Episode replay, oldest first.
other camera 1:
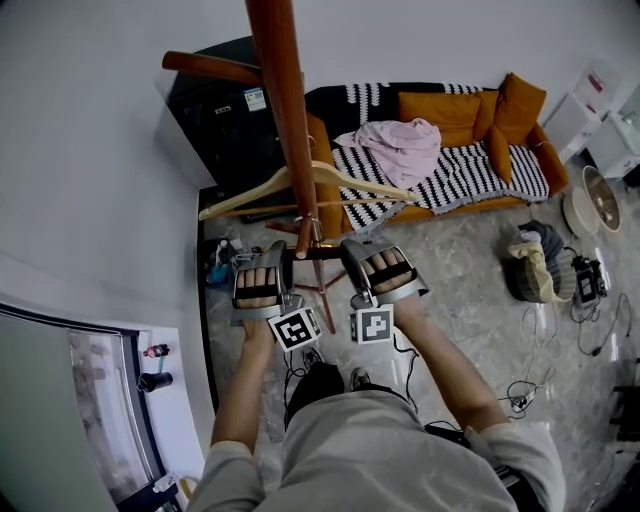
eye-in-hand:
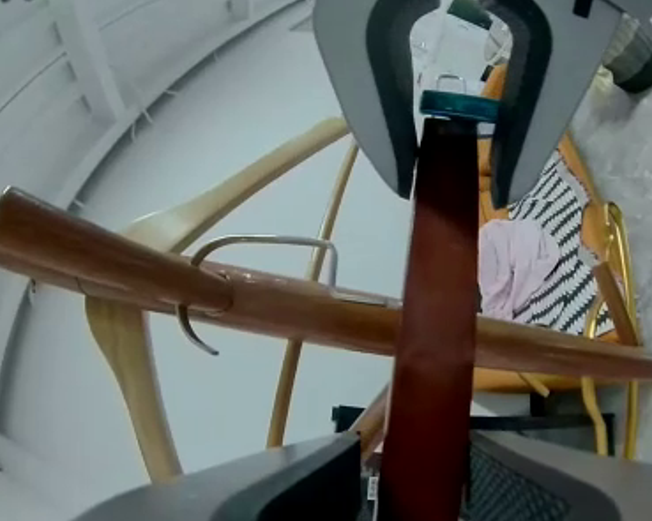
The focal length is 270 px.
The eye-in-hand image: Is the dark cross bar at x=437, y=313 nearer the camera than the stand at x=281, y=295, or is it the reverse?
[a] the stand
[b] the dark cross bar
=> b
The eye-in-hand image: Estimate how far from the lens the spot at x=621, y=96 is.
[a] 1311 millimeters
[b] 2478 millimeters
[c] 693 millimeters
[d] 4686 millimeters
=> c
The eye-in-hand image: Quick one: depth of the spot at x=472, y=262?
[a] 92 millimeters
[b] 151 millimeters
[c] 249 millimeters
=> a
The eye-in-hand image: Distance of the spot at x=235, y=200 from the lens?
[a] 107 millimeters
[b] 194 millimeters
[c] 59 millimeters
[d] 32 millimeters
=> b
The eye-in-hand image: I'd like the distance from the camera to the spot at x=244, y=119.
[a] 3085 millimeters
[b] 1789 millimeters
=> b
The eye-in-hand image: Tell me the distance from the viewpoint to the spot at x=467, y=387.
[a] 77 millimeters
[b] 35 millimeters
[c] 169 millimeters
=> a
